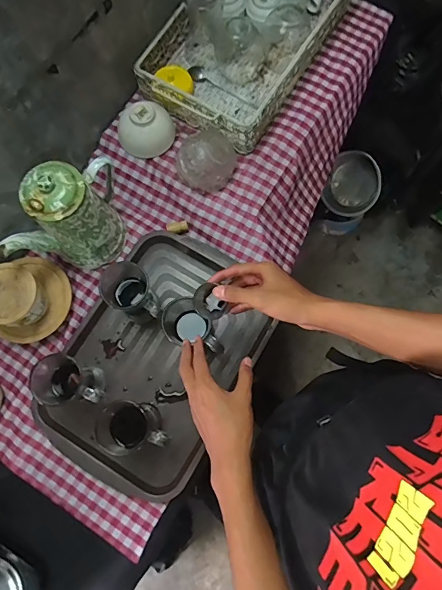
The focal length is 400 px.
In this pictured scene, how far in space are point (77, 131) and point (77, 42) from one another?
152 mm

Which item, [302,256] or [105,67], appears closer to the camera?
[105,67]

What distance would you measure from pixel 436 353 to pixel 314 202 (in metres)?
0.508

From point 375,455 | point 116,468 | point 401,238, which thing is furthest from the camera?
point 401,238

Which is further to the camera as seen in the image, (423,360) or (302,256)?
(302,256)

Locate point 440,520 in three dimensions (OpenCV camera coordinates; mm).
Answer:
(115, 118, 211)

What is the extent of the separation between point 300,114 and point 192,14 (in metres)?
0.266

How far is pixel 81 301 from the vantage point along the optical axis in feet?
2.465

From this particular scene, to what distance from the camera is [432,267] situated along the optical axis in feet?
4.965

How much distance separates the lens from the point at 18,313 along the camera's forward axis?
25.63 inches

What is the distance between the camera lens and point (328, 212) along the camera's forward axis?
1341 millimetres

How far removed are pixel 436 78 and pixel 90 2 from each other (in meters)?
0.766

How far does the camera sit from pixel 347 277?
1.545 meters

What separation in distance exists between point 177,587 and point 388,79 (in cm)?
161.2

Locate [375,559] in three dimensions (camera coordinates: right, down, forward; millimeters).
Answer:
(91, 156, 237)

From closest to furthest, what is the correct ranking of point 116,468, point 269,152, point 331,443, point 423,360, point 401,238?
point 331,443 → point 423,360 → point 116,468 → point 269,152 → point 401,238

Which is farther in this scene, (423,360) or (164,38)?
(164,38)

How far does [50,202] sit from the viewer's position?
1.920ft

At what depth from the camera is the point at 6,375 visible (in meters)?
0.726

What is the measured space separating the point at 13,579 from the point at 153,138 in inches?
30.08

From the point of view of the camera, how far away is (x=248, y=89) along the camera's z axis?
805 mm

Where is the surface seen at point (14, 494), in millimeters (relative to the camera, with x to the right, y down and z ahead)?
(-350, 337, 680)

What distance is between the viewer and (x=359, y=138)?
1.215 m
